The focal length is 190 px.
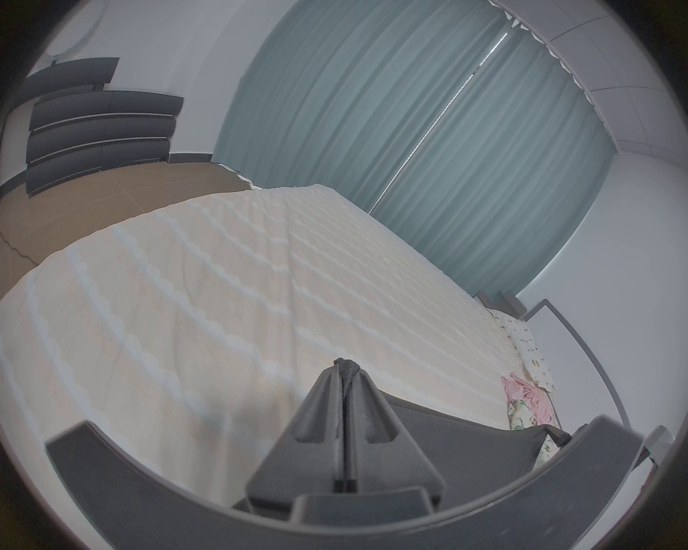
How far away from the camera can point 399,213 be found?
140.4 centimetres

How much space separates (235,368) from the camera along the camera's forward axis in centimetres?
16.5

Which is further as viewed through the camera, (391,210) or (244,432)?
(391,210)

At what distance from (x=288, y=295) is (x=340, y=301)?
10.3 centimetres

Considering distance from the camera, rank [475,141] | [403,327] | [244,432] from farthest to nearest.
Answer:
[475,141]
[403,327]
[244,432]

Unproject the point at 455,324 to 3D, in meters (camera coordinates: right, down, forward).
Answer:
(0.413, 0.182, 0.607)

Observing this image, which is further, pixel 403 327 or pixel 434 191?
pixel 434 191

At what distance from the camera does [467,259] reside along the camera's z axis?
1.457m

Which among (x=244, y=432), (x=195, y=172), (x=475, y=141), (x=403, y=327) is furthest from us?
(x=195, y=172)

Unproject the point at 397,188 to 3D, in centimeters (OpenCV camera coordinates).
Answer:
(41.4, -66.3, 131.4)

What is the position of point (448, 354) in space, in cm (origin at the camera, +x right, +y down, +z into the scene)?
(27.6, 20.8, 42.5)

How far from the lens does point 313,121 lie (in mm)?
1225

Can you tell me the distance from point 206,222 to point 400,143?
1.413 m

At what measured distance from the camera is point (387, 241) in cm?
88.6

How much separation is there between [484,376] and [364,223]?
785 mm

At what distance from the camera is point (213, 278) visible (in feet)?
0.747

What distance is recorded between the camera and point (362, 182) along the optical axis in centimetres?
137.2

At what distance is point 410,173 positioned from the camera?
4.064 ft

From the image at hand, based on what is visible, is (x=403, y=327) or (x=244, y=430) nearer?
(x=244, y=430)

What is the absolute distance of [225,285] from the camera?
0.232 m

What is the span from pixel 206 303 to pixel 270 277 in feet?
0.366

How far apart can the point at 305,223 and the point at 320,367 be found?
40.7 centimetres

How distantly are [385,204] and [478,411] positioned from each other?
1.389 m
